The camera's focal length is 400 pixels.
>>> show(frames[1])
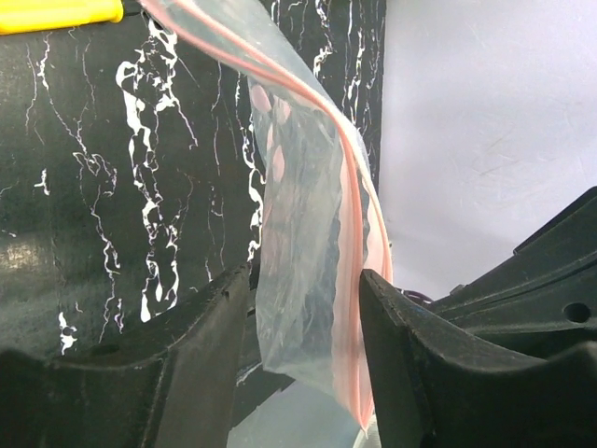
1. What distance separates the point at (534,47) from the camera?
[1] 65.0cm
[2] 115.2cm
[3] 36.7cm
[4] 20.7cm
[1] 65.0cm
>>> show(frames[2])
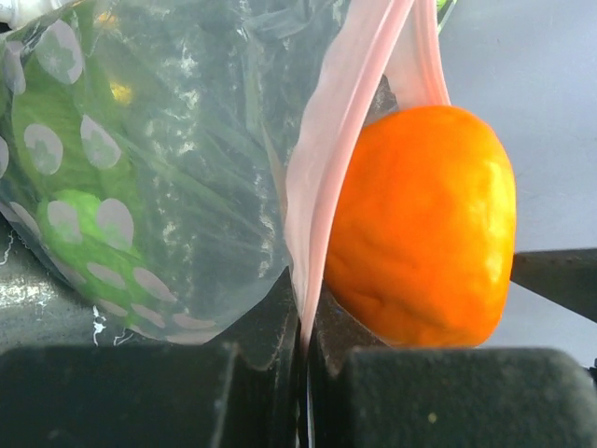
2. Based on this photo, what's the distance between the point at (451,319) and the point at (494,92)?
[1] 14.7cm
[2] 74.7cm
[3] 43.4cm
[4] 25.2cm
[2] 74.7cm
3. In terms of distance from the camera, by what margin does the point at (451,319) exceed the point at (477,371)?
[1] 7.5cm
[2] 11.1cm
[1] 7.5cm
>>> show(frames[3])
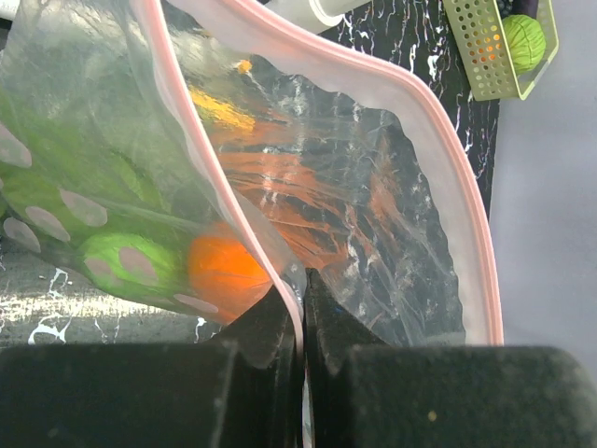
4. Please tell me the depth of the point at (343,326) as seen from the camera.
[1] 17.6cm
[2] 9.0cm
[2] 9.0cm
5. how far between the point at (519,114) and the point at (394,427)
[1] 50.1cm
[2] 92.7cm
[2] 92.7cm
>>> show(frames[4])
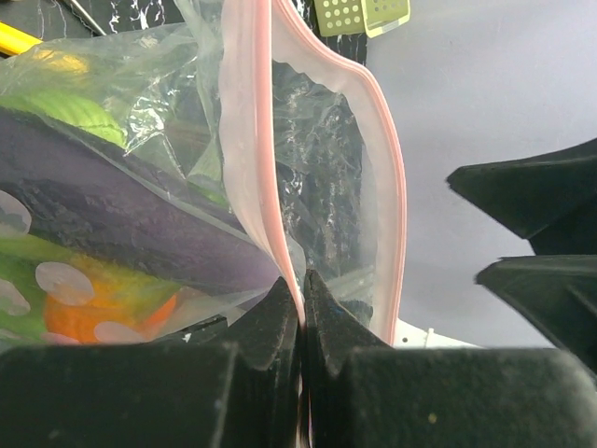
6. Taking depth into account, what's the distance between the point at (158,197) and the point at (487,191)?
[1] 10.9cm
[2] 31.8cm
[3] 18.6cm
[3] 18.6cm
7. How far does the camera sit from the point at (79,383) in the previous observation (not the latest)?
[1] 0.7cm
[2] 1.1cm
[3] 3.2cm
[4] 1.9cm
[3] 3.2cm
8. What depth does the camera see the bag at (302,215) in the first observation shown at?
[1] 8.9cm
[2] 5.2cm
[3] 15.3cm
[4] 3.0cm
[3] 15.3cm
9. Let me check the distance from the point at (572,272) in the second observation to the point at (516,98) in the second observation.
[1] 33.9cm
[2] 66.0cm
[2] 66.0cm
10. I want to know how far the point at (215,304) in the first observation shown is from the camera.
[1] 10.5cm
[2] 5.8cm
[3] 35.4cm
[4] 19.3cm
[1] 10.5cm
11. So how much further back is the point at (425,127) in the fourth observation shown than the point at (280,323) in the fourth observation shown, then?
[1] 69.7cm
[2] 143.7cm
[1] 69.7cm
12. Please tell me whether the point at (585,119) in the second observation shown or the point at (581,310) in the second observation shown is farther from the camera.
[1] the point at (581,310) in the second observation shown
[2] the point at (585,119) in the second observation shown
[2] the point at (585,119) in the second observation shown
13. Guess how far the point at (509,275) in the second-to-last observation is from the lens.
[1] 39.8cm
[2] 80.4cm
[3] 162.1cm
[2] 80.4cm
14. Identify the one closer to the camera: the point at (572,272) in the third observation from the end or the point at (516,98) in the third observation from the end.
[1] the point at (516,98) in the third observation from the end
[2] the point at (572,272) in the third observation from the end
[2] the point at (572,272) in the third observation from the end
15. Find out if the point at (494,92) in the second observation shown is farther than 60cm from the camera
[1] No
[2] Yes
[2] Yes
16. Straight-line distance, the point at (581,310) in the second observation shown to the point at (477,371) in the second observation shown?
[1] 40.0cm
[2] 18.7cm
[2] 18.7cm
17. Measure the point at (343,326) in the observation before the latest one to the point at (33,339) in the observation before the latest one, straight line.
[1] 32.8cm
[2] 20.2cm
[1] 32.8cm
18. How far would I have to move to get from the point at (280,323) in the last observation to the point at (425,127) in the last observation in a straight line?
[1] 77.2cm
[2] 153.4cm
[1] 77.2cm
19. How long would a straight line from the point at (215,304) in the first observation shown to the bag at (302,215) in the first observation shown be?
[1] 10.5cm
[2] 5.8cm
[2] 5.8cm
